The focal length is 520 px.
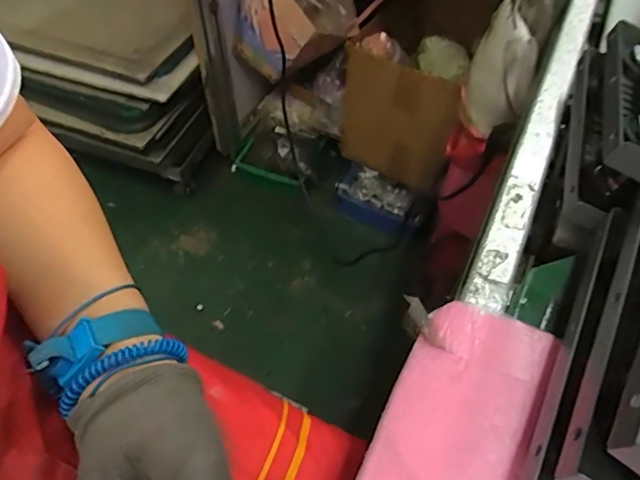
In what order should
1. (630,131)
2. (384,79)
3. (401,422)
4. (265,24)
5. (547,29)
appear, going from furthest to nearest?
(265,24) > (384,79) > (547,29) > (630,131) > (401,422)

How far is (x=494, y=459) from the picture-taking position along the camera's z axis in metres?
0.214

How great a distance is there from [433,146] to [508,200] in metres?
0.688

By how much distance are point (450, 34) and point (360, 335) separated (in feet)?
2.330

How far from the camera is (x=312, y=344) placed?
1.113 meters

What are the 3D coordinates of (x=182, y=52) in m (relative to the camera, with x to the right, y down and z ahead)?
(-0.291, -0.397, 1.086)

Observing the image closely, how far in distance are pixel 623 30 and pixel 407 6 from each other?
1.015m

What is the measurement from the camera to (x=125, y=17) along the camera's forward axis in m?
1.397

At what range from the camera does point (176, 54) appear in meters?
1.092

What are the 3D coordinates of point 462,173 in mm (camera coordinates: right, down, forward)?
(199, -94, 725)

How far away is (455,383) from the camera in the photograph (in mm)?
235

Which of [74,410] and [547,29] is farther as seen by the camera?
[547,29]

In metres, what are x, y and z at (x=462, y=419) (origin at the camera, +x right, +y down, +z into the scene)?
(0.060, 0.076, 0.224)

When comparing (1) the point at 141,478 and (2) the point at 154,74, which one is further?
(2) the point at 154,74

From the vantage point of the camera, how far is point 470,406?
0.228 metres

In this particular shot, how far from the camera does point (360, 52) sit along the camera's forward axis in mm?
994

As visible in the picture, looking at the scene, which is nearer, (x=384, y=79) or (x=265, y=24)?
(x=384, y=79)

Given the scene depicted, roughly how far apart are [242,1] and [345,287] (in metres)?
0.653

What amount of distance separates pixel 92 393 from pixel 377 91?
86.8cm

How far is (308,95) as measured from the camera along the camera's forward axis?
129.9cm

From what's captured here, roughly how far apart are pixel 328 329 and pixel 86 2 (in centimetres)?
111.6

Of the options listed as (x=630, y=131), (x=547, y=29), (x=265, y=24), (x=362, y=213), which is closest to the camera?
(x=630, y=131)

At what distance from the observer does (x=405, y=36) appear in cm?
130.8
